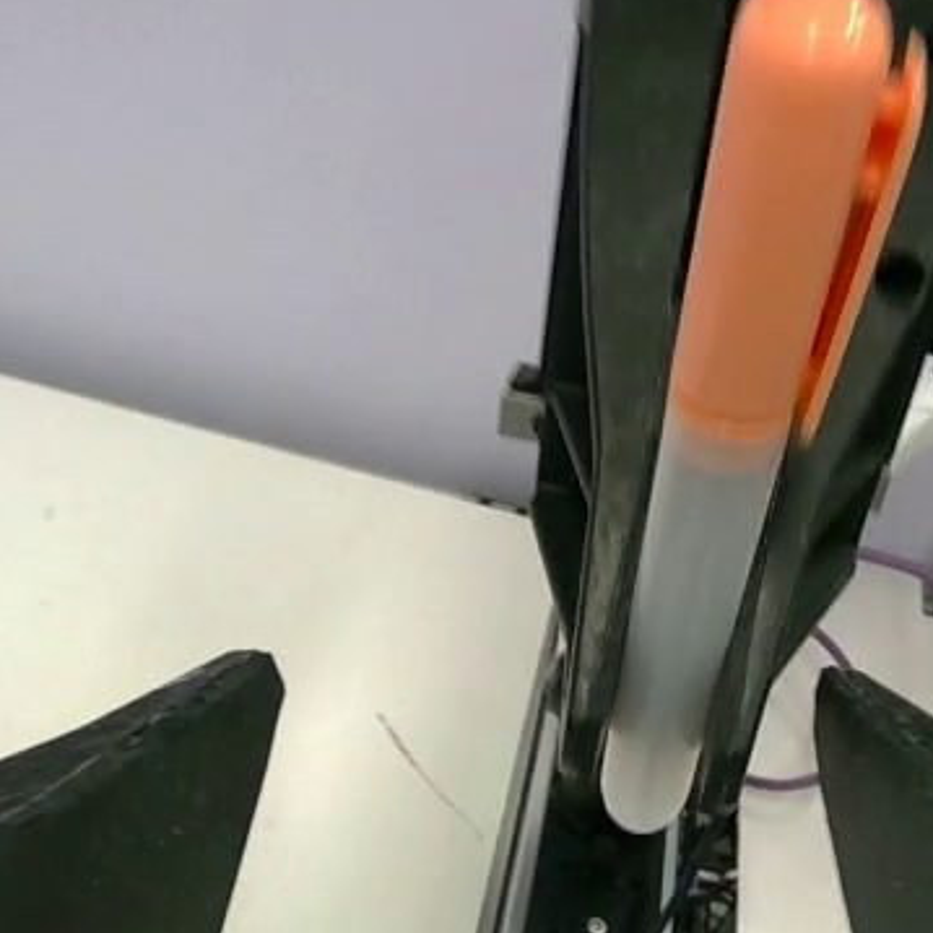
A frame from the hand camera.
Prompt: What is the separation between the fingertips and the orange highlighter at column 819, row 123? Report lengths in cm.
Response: 8.7 cm

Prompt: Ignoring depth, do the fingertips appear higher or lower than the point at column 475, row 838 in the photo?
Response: higher

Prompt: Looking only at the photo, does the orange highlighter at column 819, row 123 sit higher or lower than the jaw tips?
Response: higher

